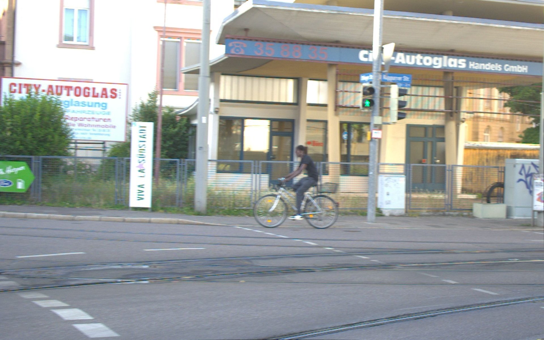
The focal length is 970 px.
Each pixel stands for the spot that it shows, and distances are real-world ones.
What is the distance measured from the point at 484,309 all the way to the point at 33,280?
16.3ft

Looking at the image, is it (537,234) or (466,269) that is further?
(537,234)

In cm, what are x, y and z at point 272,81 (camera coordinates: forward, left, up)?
(3529, -10, 306)

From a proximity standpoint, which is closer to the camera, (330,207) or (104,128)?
(330,207)

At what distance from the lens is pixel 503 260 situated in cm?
1468

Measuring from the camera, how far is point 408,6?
25.2 meters

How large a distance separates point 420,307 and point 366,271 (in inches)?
111

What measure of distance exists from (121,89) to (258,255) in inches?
821

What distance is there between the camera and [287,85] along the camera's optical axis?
116 feet

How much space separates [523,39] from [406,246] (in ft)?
35.1

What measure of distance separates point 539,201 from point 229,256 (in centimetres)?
1335

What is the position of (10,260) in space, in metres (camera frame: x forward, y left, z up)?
(12.76, 3.42, -1.23)

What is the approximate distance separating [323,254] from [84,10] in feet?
95.6

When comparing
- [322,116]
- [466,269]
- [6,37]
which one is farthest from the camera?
[6,37]

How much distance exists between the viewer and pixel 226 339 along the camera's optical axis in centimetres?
778

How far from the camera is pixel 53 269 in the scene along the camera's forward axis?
1184cm

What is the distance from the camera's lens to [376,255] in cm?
1473

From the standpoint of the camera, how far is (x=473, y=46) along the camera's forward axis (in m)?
25.3

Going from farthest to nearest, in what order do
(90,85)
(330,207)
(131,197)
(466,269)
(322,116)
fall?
1. (322,116)
2. (90,85)
3. (131,197)
4. (330,207)
5. (466,269)

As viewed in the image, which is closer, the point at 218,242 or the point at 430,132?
the point at 218,242

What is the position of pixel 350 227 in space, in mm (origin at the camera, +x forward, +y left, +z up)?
(20921, -1732, -1304)

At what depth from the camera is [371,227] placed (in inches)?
834

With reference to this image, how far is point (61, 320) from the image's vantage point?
8.16 m
